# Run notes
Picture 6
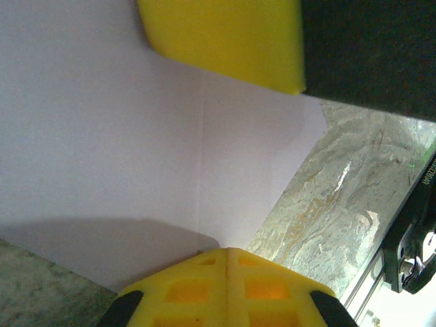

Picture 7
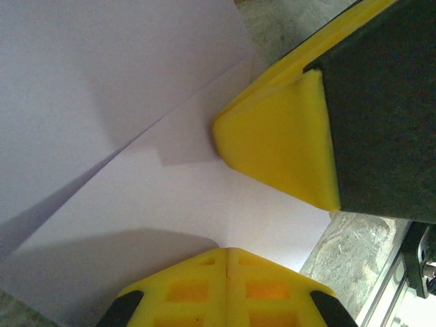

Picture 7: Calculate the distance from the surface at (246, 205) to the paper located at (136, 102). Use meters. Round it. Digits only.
0.05
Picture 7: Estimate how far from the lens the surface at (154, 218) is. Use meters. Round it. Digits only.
0.08
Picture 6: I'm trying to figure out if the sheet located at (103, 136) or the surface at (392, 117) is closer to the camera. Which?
sheet located at (103, 136)
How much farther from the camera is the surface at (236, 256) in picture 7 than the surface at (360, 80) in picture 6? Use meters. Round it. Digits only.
0.04
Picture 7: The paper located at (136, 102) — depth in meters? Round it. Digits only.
0.07
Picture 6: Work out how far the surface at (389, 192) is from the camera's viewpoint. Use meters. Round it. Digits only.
0.19
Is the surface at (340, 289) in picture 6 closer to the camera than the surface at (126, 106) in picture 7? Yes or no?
No.
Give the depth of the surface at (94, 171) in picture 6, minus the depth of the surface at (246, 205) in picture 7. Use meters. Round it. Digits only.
-0.04
